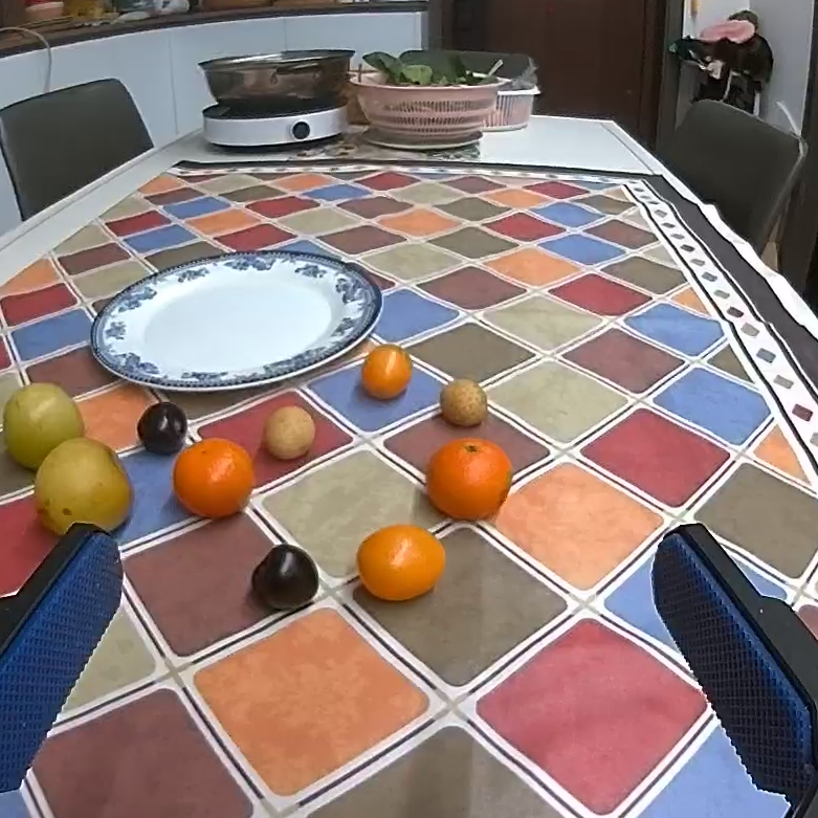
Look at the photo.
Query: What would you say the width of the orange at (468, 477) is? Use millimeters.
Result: The orange at (468, 477): about 39 millimeters.
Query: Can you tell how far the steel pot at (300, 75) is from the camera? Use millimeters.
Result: 918 millimeters.
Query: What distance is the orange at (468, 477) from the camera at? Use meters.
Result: 0.285 meters, roughly.
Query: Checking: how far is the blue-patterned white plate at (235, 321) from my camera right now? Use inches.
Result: It's about 18.6 inches away.
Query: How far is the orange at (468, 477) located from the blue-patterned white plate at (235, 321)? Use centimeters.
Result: Close to 25.1 centimeters.
